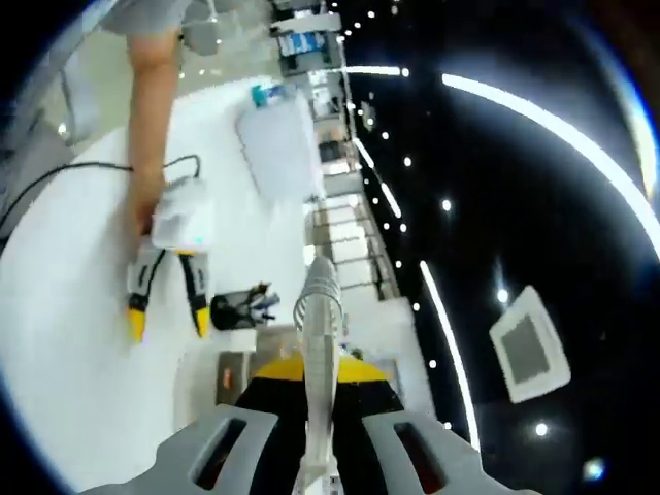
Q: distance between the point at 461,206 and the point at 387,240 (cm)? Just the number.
324
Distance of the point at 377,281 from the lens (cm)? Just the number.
552
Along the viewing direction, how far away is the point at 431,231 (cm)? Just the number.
355
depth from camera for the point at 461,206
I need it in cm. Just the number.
253
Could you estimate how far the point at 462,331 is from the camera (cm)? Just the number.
278
